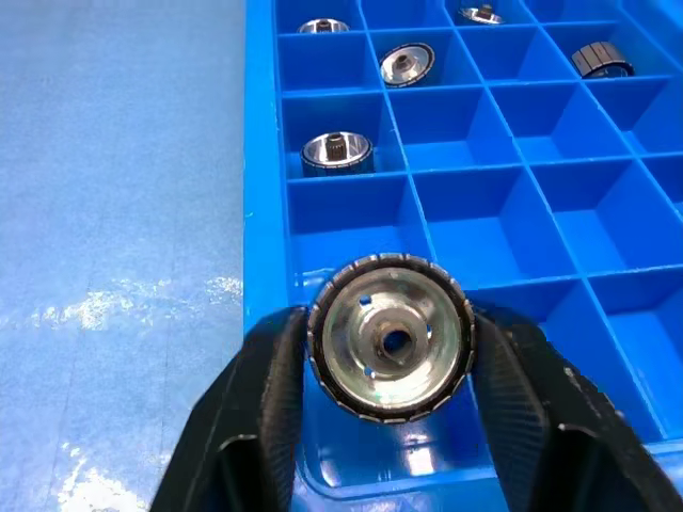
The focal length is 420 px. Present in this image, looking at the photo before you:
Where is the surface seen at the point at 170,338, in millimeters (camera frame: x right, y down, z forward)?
(-70, 33, 171)

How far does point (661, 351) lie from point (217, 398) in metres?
0.180

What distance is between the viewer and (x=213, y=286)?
187 mm

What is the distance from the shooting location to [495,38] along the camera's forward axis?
24.1cm

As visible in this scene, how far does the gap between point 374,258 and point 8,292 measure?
17.3 cm

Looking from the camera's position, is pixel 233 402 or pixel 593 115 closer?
pixel 233 402

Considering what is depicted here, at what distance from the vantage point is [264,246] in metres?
0.135

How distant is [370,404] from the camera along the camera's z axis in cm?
10.0

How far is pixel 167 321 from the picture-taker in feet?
0.576

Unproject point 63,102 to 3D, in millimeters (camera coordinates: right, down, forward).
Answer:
(-173, -97, 257)

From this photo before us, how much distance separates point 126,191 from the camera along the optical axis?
0.217 metres

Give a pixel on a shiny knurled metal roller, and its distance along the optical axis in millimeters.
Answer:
(391, 337), 103 millimeters

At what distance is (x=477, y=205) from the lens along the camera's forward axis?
193mm

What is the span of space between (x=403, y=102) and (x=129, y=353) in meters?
0.168

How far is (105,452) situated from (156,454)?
1.9 cm

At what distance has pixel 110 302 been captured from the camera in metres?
0.180

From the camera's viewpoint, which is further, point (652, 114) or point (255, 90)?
point (652, 114)

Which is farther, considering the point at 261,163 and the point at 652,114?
the point at 652,114
